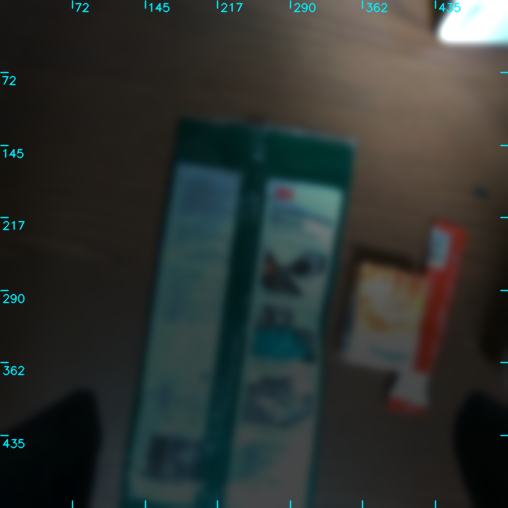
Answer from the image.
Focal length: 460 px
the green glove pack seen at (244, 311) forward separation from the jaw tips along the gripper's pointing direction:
21.1 cm
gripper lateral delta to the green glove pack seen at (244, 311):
left: 2.1 cm
